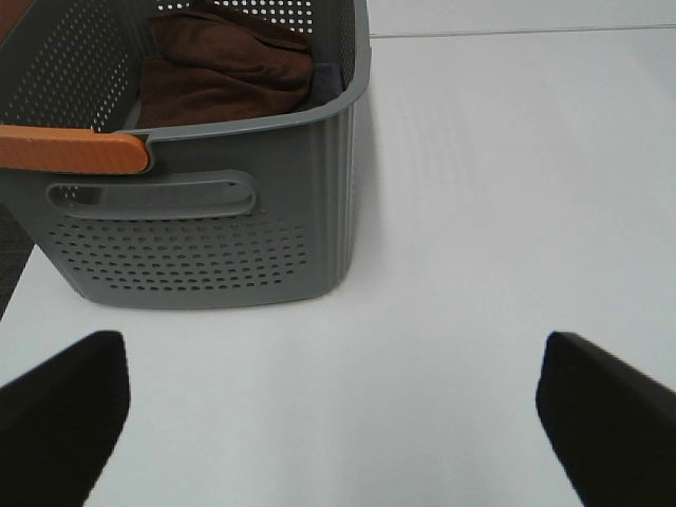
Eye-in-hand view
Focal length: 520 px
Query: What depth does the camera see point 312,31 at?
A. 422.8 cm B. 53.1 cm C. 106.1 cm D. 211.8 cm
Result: B
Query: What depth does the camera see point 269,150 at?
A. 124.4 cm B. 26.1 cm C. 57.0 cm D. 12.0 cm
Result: B
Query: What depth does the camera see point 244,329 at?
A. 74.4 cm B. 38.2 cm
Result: B
